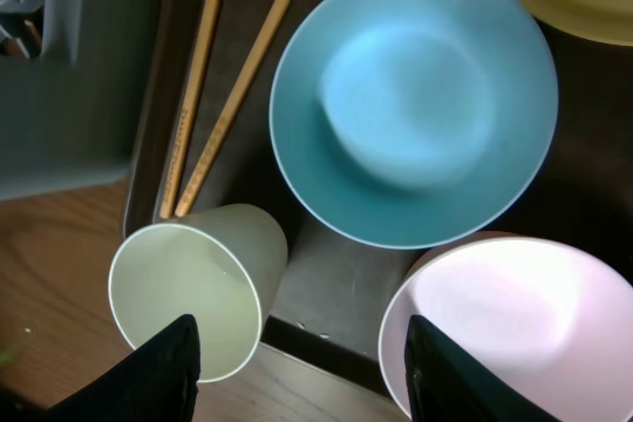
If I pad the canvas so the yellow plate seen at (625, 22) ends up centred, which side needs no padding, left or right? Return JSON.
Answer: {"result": "left"}
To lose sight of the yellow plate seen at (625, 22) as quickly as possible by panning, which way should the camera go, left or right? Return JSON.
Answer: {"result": "left"}
